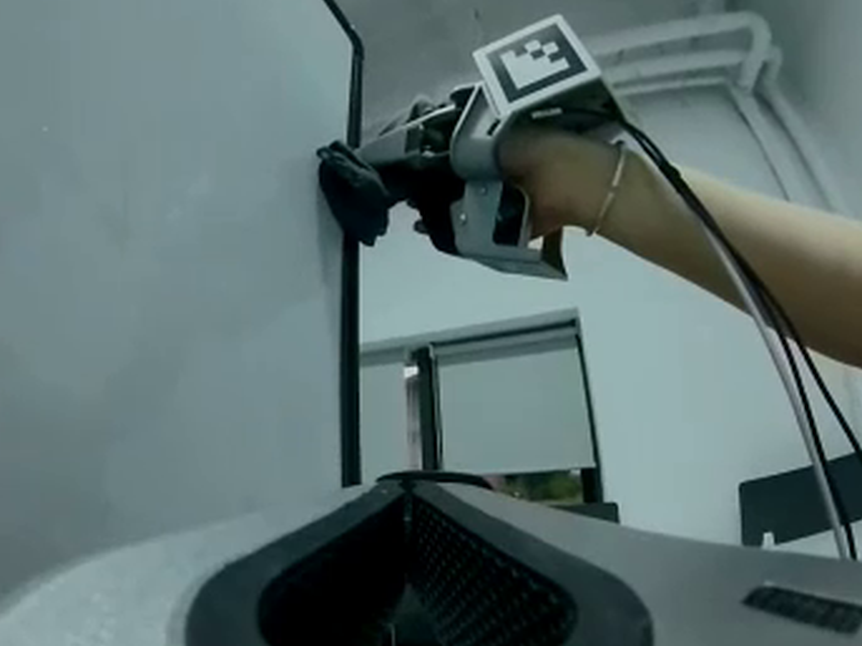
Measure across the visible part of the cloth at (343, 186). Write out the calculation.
Physical size ≈ 7.7 cm
Edges: (317, 160), (386, 229)
Apparent size = √((386 - 317)² + (229 - 160)²) = 98 px
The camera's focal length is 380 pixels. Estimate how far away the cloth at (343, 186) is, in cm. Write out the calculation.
Depth = focal length × physical size / apparent size = 380 × 7.7 / 98 = 29.9 cm
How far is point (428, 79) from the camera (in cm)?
200.7
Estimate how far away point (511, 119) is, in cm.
21.3
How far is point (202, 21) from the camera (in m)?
0.181
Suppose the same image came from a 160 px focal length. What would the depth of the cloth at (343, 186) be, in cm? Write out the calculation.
Depth = focal length × physical size / apparent size = 160 × 7.7 / 98 = 12.6 cm
